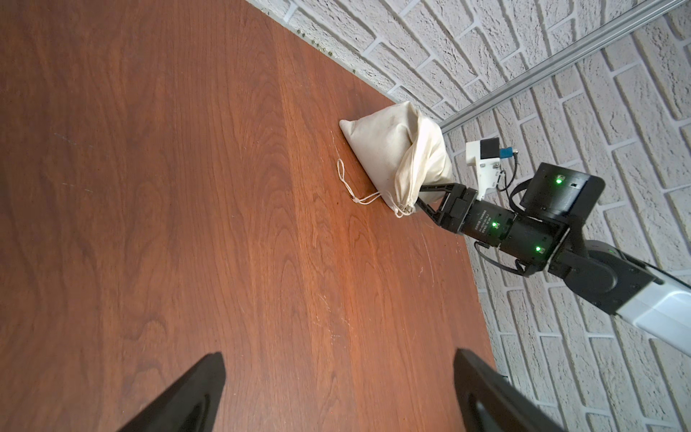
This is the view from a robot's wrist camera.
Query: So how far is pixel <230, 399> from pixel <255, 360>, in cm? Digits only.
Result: 3.4
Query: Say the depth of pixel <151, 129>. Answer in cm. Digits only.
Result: 22.9
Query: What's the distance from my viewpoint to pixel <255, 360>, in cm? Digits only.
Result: 24.3
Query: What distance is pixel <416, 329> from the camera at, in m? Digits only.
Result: 0.444
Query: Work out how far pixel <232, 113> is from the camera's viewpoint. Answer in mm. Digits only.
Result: 291
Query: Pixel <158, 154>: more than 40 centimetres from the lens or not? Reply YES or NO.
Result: NO
